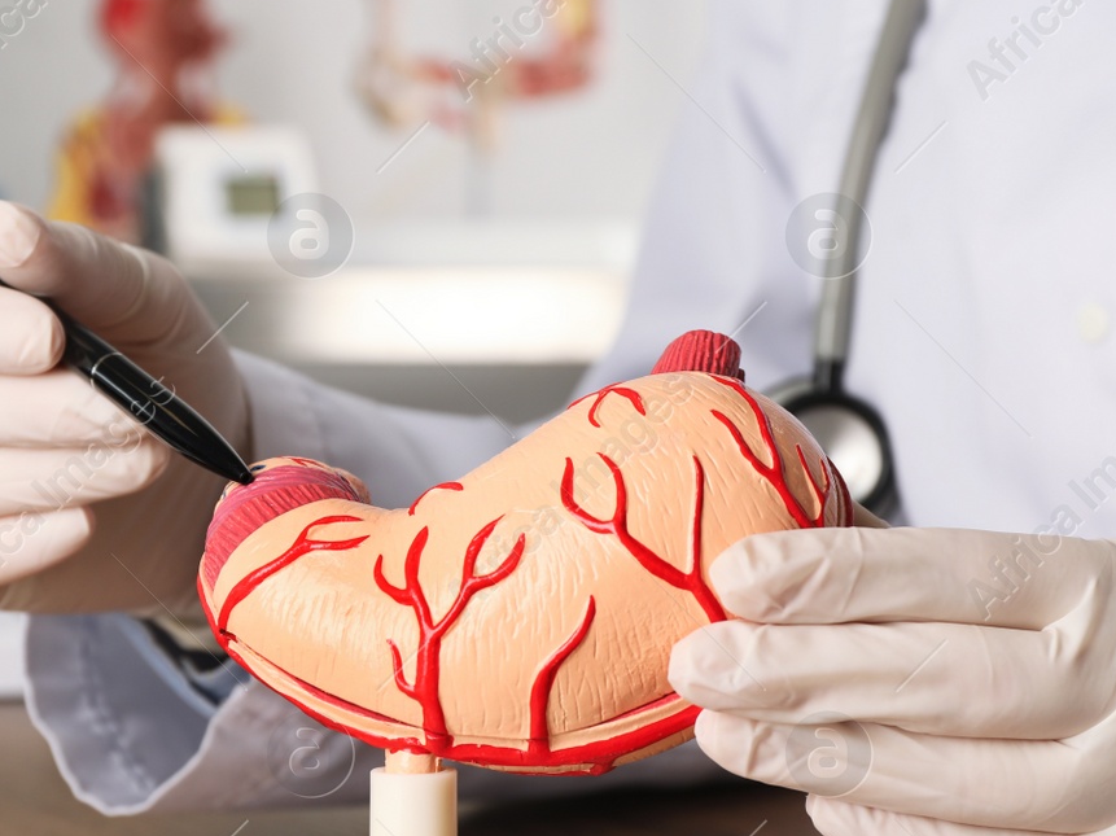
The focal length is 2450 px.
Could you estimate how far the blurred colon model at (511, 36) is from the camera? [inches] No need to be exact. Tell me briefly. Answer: 68 in from the camera.
